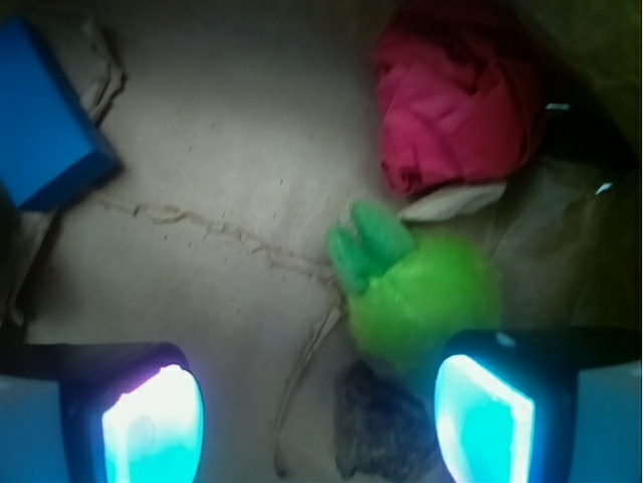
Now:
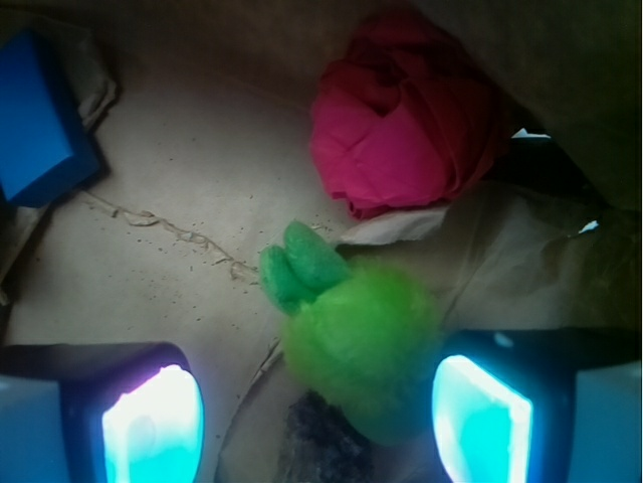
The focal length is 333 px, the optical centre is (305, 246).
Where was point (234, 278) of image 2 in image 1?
[272, 265]
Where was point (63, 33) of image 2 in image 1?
[51, 17]
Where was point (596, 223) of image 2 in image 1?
[610, 184]
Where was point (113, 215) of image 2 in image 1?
[133, 214]
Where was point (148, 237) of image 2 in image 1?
[174, 234]
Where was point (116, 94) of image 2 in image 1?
[121, 81]
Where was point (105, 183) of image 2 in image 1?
[120, 180]
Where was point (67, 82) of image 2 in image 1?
[63, 70]
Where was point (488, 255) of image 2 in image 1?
[513, 219]
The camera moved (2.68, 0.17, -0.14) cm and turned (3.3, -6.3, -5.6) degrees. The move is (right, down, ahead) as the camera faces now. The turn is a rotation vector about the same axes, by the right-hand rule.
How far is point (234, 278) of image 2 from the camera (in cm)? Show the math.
In image 1: (272, 265)
Lens distortion: small
With the camera's turn undone = (272, 265) rotated by (-3.3, 6.3, 5.6) degrees = (306, 283)
Parallax in x = 306 - 234 = 72 px
Pixels from centre = 306 - 305 = 1 px
Depth = (focal length * move right - pixels from centre * move ahead) / parallax = (333 * 2.68 - 1 * (-0.14)) / 72 = (892.44 - (-0.14)) / 72 = 892.58 / 72 = 12.4 cm
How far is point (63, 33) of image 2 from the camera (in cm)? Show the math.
In image 1: (51, 17)
Lens distortion: too large to triangulate
Estimated depth ~ 12.3 cm
